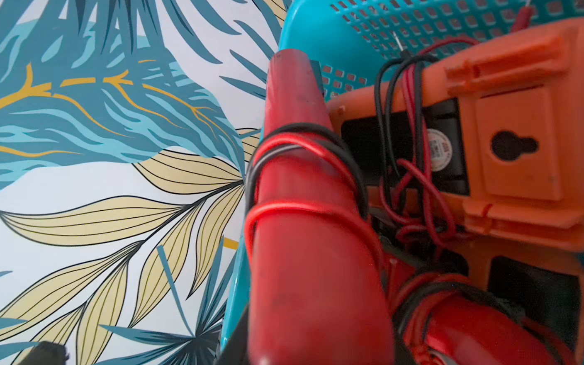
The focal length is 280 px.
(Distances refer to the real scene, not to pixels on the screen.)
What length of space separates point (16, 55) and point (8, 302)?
12.15 inches

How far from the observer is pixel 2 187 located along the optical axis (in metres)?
0.392

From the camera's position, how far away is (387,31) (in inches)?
8.38

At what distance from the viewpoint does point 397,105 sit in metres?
0.144

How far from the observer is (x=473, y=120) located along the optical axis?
0.375ft

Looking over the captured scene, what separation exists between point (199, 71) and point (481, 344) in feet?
1.603

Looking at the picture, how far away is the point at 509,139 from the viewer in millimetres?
104

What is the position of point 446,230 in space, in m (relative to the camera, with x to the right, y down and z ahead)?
(0.079, 0.023, 0.140)

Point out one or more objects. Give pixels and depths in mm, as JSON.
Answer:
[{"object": "orange meter", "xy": [523, 131], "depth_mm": 98}]

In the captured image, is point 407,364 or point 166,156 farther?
point 166,156

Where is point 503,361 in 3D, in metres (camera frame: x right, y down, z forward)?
(0.077, 0.060, 0.103)

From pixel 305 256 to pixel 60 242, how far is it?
503 mm

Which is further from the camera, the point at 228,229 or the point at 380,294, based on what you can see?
the point at 228,229

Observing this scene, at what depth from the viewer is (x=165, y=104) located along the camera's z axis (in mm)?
459

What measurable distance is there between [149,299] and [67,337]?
0.110 meters

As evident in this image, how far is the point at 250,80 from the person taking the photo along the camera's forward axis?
517 millimetres

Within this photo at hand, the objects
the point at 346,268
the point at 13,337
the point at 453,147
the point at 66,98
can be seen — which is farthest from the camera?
the point at 13,337

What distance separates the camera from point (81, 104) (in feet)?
1.340
